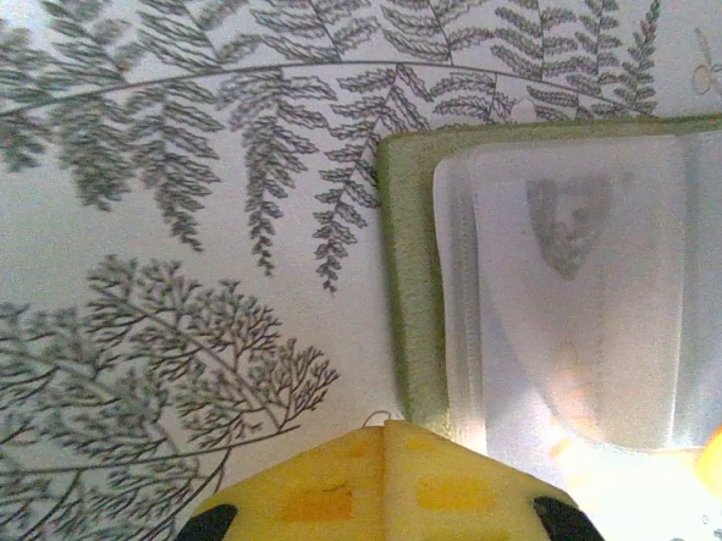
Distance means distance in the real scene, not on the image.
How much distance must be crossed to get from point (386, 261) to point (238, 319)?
3.1 cm

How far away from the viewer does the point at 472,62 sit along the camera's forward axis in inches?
3.88

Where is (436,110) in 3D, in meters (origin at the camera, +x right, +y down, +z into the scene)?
(0.015, -0.032, 0.096)

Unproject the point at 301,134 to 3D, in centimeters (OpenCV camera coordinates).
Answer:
(-1.1, -2.4, 8.5)

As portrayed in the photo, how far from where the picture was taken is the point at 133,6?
0.238 feet

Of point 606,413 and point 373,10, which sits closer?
point 373,10

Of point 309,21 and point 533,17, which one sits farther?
point 533,17

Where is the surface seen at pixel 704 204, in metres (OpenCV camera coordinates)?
(0.087, -0.017, 0.117)

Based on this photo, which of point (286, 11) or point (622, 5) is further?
point (622, 5)

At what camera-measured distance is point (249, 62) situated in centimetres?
8.0

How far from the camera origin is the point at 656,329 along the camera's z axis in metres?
0.116

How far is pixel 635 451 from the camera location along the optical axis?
0.404 feet

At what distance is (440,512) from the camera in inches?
2.42

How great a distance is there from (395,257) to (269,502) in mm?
49

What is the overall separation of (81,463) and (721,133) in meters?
0.158

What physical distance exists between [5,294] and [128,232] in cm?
1.9

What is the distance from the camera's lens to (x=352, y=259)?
3.63 inches

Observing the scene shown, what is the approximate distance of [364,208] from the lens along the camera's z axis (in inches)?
3.63

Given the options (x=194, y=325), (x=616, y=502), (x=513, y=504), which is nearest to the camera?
(x=513, y=504)

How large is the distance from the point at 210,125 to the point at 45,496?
0.064 m

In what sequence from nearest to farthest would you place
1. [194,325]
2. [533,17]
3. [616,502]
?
[194,325] < [533,17] < [616,502]

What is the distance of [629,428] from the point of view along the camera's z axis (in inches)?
4.66
